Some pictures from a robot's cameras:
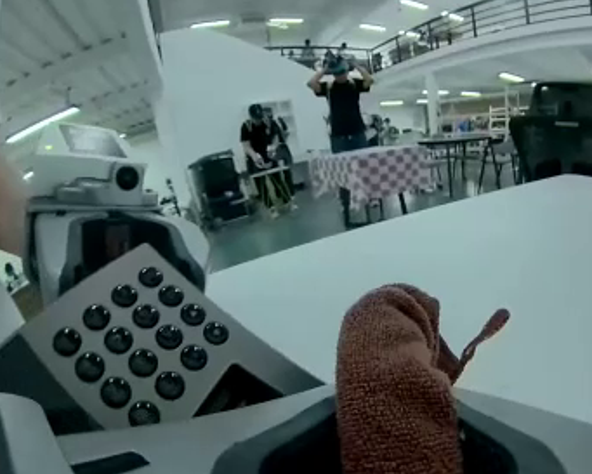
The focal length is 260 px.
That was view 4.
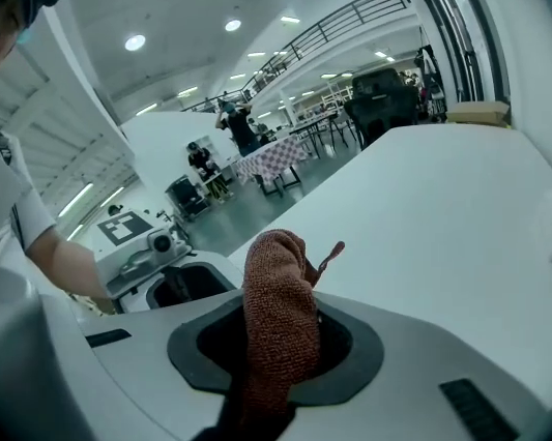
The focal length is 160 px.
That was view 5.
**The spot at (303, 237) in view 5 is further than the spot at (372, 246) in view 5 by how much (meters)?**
0.08 m

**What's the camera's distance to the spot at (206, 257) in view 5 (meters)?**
0.17 m

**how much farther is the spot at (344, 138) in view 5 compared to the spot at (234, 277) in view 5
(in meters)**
2.56 m

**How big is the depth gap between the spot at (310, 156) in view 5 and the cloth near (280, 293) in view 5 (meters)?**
2.98 m

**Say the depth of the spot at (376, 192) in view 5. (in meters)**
0.30 m

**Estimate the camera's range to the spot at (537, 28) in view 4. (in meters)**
2.25 m

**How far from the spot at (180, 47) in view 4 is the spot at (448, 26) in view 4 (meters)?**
4.59 m

